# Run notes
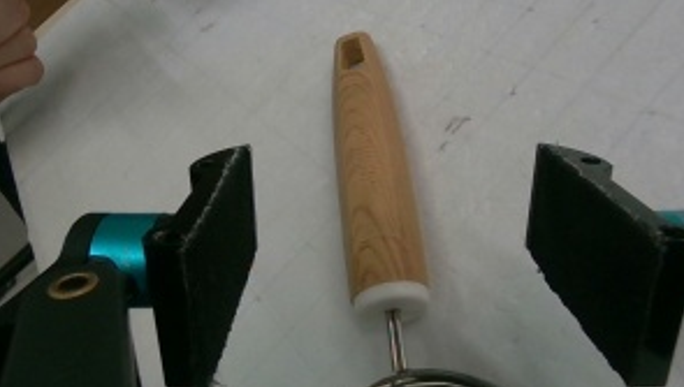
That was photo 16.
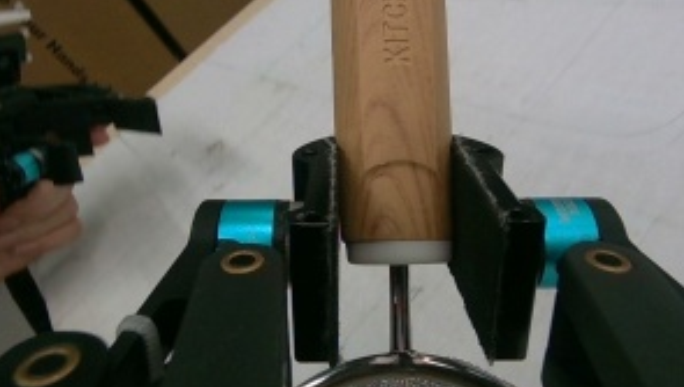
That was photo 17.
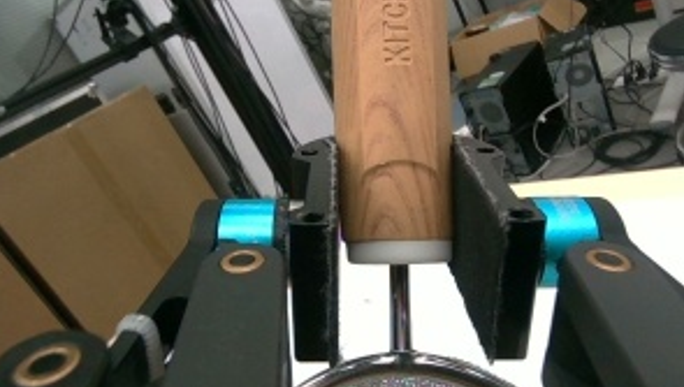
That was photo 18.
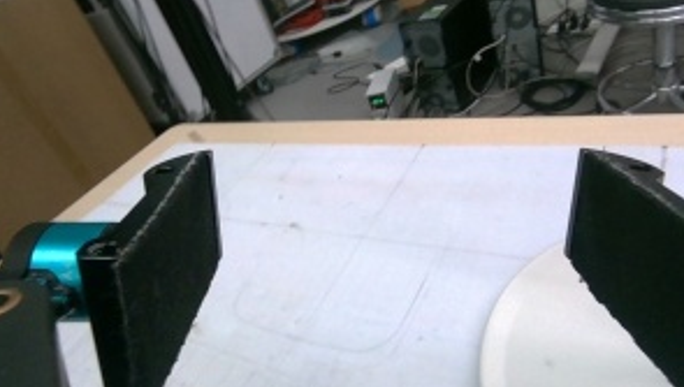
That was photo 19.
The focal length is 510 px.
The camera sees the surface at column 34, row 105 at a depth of 1.77 m.
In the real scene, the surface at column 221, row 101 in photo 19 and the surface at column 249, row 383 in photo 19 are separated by 1.28 m, point to point.
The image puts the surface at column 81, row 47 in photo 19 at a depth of 1.91 m.
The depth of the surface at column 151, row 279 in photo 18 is 2.00 m.
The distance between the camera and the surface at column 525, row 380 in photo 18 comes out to 0.32 m.
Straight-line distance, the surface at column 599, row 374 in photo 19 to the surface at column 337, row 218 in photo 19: 0.24 m.
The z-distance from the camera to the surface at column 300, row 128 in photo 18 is 2.49 m.
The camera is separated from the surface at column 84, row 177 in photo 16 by 0.27 m.
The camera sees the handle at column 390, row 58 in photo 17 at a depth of 0.08 m.
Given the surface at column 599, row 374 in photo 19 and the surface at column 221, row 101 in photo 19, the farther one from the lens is the surface at column 221, row 101 in photo 19.
